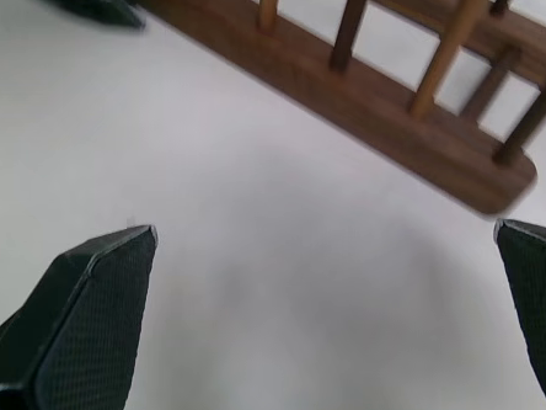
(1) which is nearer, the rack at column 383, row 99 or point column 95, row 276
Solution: Point column 95, row 276 is closer.
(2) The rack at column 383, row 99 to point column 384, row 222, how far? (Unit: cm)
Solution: roughly 5.2 cm
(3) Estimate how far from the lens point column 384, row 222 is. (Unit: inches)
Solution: Point column 384, row 222 sits about 6.8 in away.
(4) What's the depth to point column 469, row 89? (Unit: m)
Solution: Estimated at 0.231 m.
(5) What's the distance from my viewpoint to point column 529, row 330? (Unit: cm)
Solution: The depth is 8.9 cm.
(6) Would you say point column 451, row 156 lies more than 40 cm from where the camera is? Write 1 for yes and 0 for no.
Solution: 0
